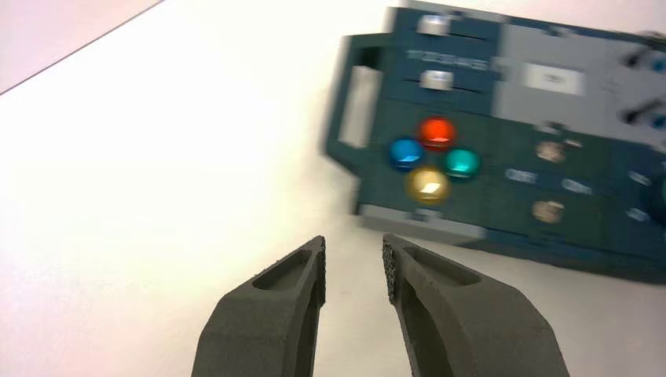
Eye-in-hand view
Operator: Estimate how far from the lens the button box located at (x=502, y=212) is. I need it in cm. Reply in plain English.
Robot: In this image, the depth of the button box located at (x=502, y=212) is roughly 28.5 cm.
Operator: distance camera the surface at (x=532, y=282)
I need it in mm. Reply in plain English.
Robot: The depth of the surface at (x=532, y=282) is 336 mm.
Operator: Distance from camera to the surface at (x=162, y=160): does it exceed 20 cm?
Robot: Yes
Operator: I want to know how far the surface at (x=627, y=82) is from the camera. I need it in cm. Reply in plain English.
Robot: In camera coordinates, the surface at (x=627, y=82) has a depth of 30.9 cm.
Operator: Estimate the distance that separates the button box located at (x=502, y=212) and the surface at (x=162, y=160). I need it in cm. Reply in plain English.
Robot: The distance of the button box located at (x=502, y=212) from the surface at (x=162, y=160) is about 35.6 cm.
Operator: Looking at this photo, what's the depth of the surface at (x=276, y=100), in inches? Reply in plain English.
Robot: The range from the camera to the surface at (x=276, y=100) is 15.7 in.
